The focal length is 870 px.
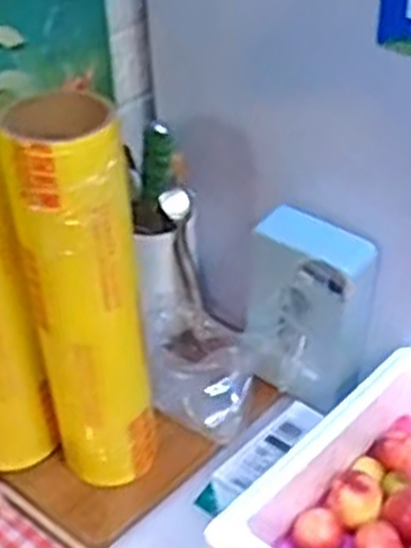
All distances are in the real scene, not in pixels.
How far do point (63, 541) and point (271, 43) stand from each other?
0.507 meters

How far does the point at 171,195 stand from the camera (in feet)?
2.919

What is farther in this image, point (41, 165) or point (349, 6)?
point (349, 6)

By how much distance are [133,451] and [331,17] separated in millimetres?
426

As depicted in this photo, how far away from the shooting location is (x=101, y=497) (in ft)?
2.642

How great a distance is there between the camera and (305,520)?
28.42 inches

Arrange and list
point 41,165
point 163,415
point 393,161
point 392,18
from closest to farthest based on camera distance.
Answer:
point 41,165, point 392,18, point 393,161, point 163,415

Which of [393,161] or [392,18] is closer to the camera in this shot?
[392,18]

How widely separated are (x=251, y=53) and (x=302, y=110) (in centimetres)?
7.9

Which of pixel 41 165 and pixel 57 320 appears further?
pixel 57 320

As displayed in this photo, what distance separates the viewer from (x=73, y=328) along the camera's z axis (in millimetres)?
725

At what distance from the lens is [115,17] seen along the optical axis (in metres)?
0.905

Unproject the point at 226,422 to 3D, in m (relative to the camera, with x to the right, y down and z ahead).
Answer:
(0.021, 0.149, 0.865)

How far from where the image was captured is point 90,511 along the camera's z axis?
31.32 inches

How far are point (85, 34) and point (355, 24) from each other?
0.282 m

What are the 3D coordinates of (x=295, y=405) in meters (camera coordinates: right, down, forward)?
(0.093, 0.136, 0.893)

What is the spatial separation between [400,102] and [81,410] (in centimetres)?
38.8

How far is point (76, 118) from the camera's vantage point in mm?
675

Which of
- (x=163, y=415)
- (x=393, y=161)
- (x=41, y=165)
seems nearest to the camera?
(x=41, y=165)

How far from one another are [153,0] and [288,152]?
0.203m

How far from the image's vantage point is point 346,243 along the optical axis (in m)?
0.810

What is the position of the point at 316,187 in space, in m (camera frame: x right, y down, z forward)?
(0.109, -0.084, 0.860)

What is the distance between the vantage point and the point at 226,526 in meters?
0.653
